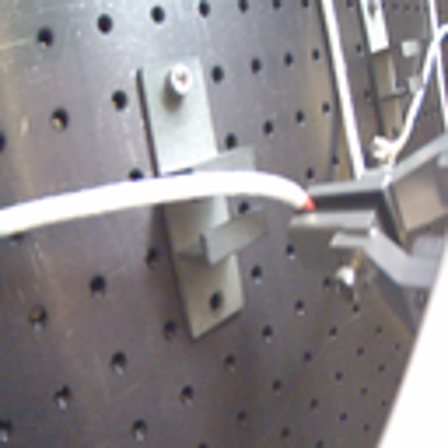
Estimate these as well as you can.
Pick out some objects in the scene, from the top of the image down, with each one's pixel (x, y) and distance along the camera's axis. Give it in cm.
silver screw: [180, 78]; 14.5 cm
gray metal bracket: [204, 239]; 12.8 cm

